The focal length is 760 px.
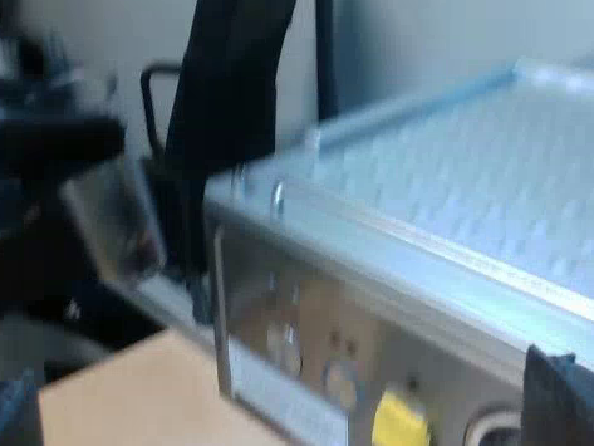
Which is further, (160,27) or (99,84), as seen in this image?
(160,27)

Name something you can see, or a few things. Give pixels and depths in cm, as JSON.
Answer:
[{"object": "tan table", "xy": [153, 441], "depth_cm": 63.2}, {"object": "yellow tag", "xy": [402, 429], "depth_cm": 23.9}]

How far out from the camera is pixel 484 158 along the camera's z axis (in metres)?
0.319

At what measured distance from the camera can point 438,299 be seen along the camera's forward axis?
0.734 feet

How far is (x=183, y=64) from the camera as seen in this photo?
1142mm

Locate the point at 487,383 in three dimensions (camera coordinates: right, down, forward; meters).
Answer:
(0.053, 0.045, 0.215)

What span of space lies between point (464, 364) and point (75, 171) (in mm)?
231

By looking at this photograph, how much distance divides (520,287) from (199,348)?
1.794ft

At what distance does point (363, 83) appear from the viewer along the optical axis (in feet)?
5.153

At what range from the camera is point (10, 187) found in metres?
0.318

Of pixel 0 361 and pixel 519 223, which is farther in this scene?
pixel 0 361

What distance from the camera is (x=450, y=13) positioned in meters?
1.363

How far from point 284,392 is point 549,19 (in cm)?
108.2

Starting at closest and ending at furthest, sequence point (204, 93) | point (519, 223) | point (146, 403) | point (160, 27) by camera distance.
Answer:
point (519, 223) < point (146, 403) < point (204, 93) < point (160, 27)

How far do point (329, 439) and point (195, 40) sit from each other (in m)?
0.924

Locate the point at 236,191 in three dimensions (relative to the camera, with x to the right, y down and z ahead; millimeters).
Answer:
(-23, -12, 292)

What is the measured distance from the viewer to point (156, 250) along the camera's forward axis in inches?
17.57

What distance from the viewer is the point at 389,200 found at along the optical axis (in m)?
0.285
